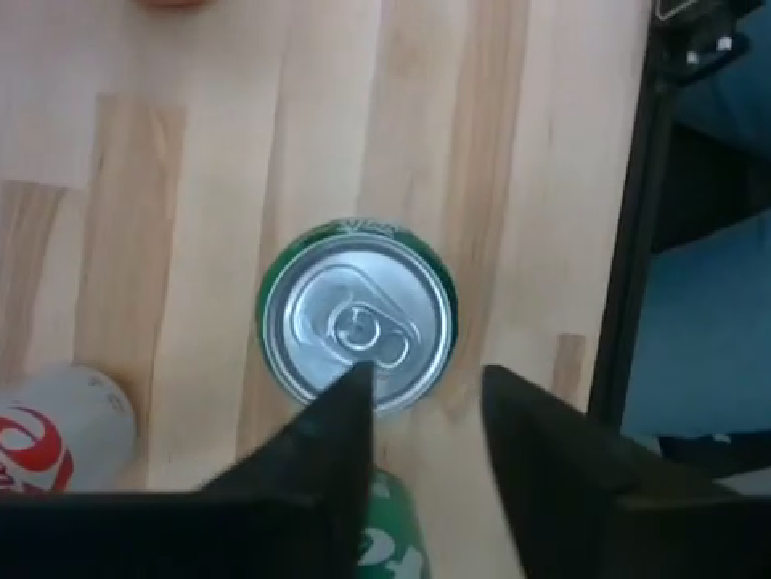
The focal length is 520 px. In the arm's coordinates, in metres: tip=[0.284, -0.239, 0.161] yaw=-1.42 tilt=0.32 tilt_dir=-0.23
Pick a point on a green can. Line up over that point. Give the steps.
Green can: pixel (394, 554)
Spot straight below the gripper: (400, 352)
Error right in the image ≈ 0.003 m
Error up in the image ≈ -0.083 m
Image right, in the arm's axes = (cos(yaw), sin(yaw)) = (cos(-1.42), sin(-1.42)) = (0.150, -0.989)
Image up, in the arm's axes = (-sin(yaw), cos(yaw)) = (0.989, 0.150)
Move = error right × image right + error up × image up = 0.003 × (0.150, -0.989) + (-0.083) × (0.989, 0.150) = (-0.082, -0.015) m
Goal = tip + move = (0.284, -0.239) + (-0.082, -0.015) = (0.202, -0.254) m
Length of the move = √((-0.082)² + (-0.015)²) = 0.083 m
Already lined up (within 0.02 m)? 0.083 ≥ 0.02, so no
